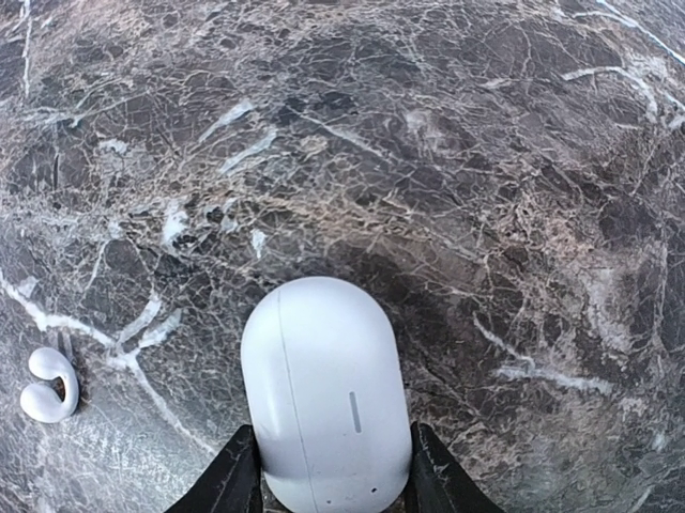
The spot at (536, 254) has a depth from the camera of 10.5 centimeters.
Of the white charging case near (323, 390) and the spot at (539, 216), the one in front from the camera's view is the white charging case near (323, 390).
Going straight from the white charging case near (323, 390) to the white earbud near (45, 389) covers 10.3 centimeters.
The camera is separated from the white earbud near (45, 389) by 9.7 centimeters.
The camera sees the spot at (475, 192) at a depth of 11.0 centimeters.
